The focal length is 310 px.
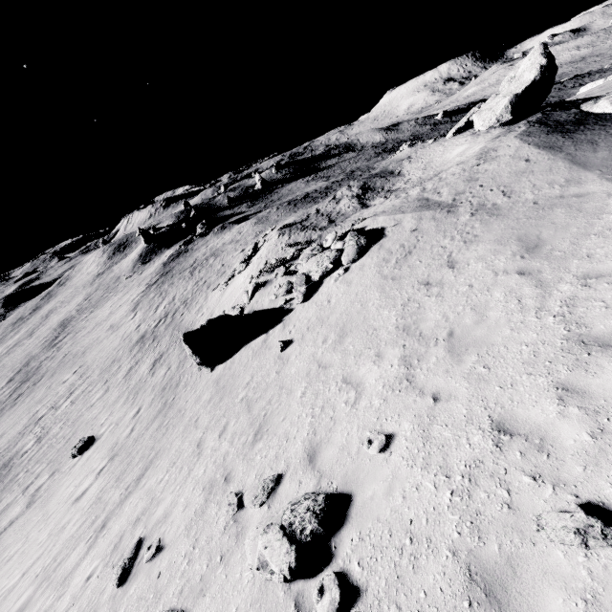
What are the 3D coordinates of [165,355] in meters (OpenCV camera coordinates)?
(-10.28, 3.61, 22.45)

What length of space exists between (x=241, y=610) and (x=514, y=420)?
5557 millimetres

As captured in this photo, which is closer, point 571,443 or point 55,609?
point 571,443

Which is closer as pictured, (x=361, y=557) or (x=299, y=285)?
(x=361, y=557)

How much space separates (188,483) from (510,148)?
57.6 ft

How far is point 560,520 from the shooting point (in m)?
3.49

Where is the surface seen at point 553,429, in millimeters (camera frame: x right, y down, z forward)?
(3607, 1807, 4465)

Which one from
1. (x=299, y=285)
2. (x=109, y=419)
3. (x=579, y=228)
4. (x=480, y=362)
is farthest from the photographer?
(x=109, y=419)

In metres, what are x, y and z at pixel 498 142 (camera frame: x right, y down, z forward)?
(9.02, -7.63, 14.33)

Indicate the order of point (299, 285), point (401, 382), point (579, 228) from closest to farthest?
point (401, 382), point (579, 228), point (299, 285)

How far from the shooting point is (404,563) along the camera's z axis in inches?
168

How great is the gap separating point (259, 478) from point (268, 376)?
4.41 m

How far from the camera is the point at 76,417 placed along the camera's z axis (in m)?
23.0

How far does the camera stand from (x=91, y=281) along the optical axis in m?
74.1

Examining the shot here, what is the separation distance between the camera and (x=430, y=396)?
20.8ft

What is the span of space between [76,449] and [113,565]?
12359mm

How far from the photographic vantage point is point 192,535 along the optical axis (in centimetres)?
740

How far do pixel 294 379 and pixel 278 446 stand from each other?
8.29 ft

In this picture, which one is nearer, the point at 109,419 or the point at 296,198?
the point at 109,419

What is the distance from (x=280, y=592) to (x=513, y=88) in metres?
23.6

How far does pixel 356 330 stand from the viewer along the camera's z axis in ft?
33.9

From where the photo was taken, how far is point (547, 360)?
5.47 m

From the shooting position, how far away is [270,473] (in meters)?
7.52
